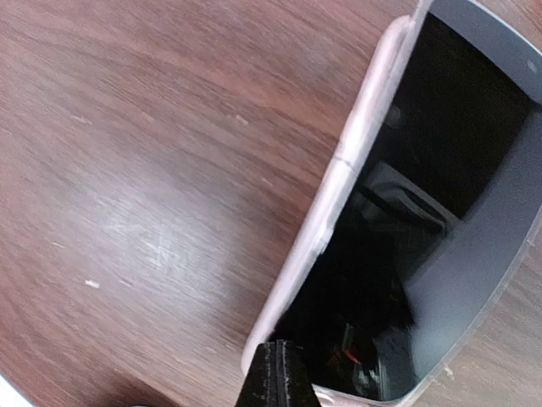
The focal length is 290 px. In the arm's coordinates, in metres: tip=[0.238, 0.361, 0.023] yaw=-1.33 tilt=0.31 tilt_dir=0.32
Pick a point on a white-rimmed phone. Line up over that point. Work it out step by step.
White-rimmed phone: pixel (435, 165)
Spot straight below the gripper: (280, 338)
Offset right in the image ≈ 0.052 m
Offset up in the image ≈ 0.065 m
Image right, in the arm's axes = (cos(yaw), sin(yaw)) = (cos(-1.33), sin(-1.33)) = (0.238, -0.971)
Image up, in the arm's axes = (-sin(yaw), cos(yaw)) = (0.971, 0.238)
Move = offset right * image right + offset up * image up = 0.052 * (0.238, -0.971) + 0.065 * (0.971, 0.238) = (0.075, -0.035) m
New position = tip + move = (0.238, 0.361) + (0.075, -0.035) = (0.313, 0.326) m
Length of the move = sqrt(0.075^2 + (-0.035)^2) = 0.083 m
Already lined up (within 0.02 m)? 0.083 >= 0.02, so no
